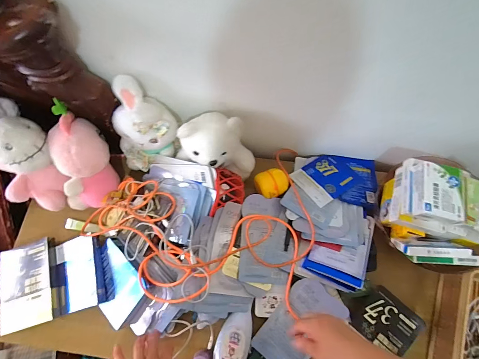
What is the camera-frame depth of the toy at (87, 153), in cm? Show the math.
Opposite edges: (55, 97), (94, 208)
Real span across the line of sight ≈ 25.5 cm
Span in the image = √((94 − 55)² + (208 − 97)²) = 118 px
Focal length ≈ 270 px
Distance = focal length × real span / span in the image = 270 × 25.5 / 118 = 58.3 cm
